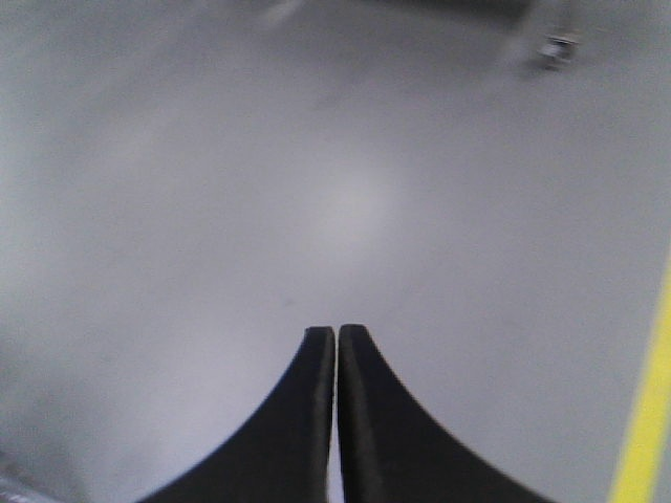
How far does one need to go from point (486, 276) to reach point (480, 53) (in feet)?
3.632

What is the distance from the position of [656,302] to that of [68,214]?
1551mm

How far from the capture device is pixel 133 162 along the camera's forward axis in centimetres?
162.7

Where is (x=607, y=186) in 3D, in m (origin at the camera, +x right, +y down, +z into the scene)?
(0.736, -0.131, 1.414)

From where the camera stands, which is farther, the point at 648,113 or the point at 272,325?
the point at 648,113

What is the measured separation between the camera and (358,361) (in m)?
0.095

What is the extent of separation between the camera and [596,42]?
182.5cm

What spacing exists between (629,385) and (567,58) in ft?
3.827

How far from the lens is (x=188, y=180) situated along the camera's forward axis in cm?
156.2

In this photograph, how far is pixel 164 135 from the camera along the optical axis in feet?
5.575

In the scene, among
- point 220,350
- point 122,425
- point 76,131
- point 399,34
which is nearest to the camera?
point 220,350

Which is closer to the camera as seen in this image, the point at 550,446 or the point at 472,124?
the point at 550,446

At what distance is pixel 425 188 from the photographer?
1.128 metres

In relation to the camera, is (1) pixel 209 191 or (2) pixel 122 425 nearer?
(2) pixel 122 425

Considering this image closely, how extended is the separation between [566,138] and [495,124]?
208mm

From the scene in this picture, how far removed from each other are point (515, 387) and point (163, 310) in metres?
0.727

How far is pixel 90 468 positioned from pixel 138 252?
21.62 inches

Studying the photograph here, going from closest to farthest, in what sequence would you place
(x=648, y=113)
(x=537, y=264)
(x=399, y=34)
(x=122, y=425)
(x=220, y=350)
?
(x=220, y=350) → (x=122, y=425) → (x=537, y=264) → (x=399, y=34) → (x=648, y=113)

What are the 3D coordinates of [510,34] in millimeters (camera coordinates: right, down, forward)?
(634, -731, 1899)

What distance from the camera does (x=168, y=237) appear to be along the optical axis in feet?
4.700

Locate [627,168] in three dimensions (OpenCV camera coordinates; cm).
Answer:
(80.9, -18.4, 144.9)

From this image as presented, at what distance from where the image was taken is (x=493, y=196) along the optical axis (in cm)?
142.0

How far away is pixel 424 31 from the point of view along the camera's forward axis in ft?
6.392
